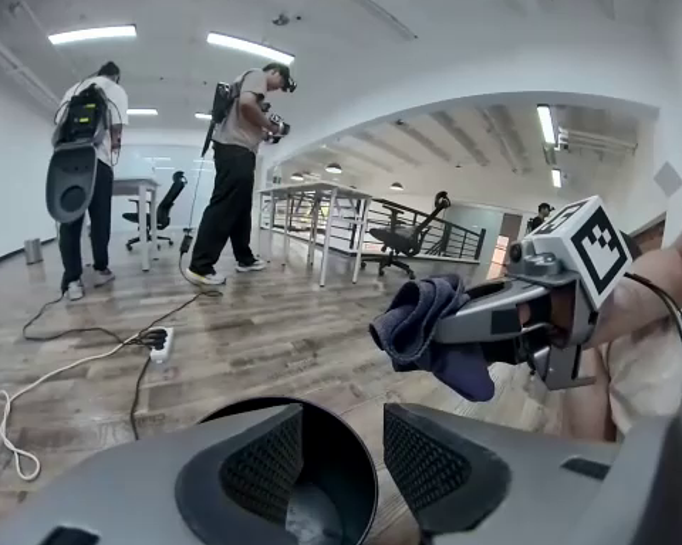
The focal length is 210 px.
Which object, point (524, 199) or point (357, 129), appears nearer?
point (357, 129)

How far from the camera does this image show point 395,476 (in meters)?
0.069

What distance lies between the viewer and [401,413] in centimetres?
7.5

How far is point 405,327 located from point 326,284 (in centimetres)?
157.8

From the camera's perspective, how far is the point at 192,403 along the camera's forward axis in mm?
445

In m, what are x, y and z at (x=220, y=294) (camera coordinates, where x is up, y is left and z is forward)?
(-0.121, 0.737, 1.213)

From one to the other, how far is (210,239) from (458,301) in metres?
1.558

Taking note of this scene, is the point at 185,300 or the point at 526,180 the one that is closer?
the point at 185,300

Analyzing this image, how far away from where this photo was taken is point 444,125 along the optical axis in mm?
3277

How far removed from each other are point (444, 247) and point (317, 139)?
3.195 metres

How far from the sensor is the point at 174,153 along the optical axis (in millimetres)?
3329

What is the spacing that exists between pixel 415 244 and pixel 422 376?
5.936 ft

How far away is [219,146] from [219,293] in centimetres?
97.0

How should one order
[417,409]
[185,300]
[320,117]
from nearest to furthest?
1. [417,409]
2. [185,300]
3. [320,117]

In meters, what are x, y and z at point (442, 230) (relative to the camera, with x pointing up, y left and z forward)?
(0.888, -2.052, 4.139)

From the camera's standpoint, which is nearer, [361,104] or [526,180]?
[361,104]

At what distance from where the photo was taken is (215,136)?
1.215 meters

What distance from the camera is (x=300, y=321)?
1041mm

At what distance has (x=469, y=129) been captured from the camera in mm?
3183

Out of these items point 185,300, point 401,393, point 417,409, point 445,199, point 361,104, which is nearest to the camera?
point 417,409

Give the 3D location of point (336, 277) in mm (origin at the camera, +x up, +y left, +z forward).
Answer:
(-45, 46, 1986)

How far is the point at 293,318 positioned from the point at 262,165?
4.937 m

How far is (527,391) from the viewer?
2.059ft
